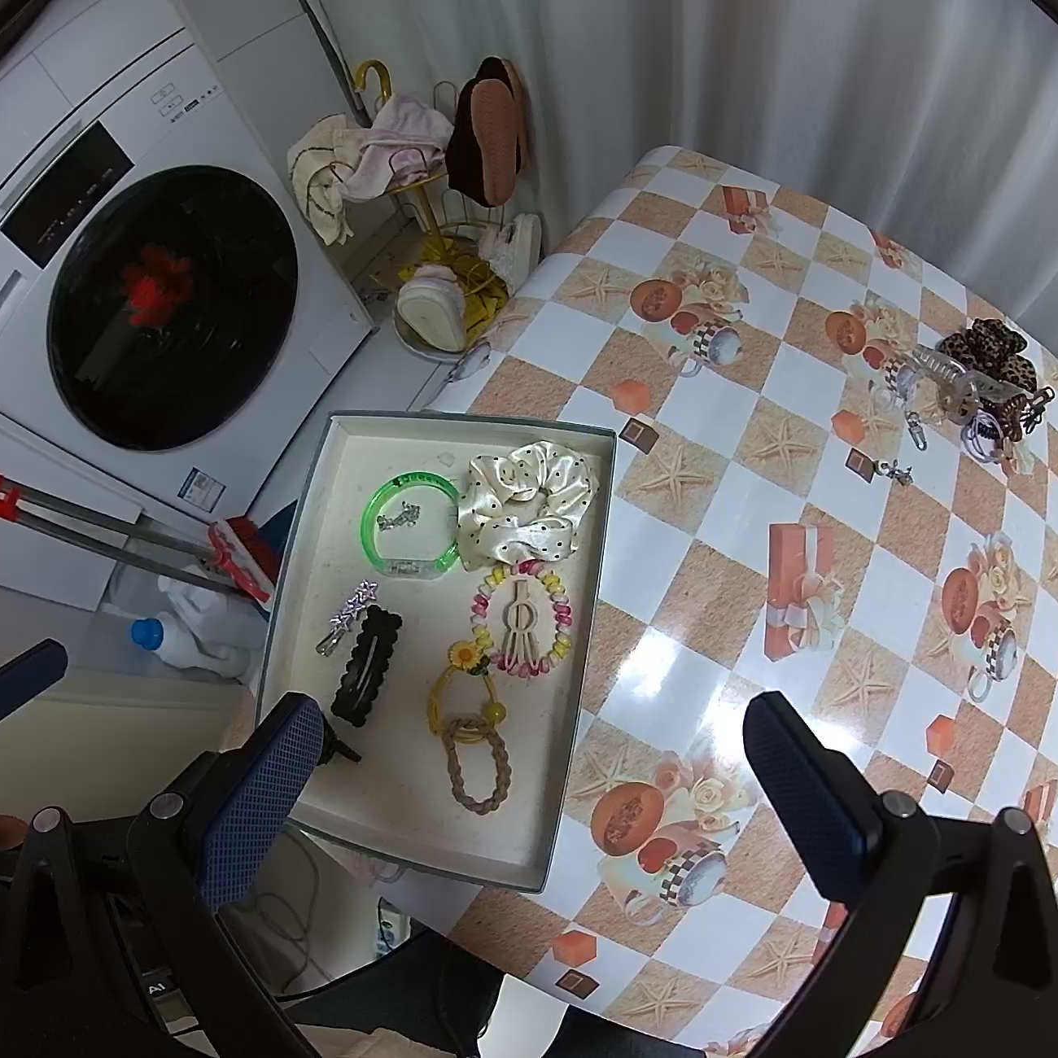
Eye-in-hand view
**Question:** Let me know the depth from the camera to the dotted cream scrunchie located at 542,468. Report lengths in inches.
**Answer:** 12.5 inches

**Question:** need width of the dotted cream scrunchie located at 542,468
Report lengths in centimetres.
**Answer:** 8.5 centimetres

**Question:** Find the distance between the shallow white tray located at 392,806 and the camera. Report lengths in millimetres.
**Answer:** 298 millimetres

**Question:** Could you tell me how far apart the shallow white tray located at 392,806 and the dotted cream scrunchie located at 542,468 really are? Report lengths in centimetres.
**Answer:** 24.6 centimetres

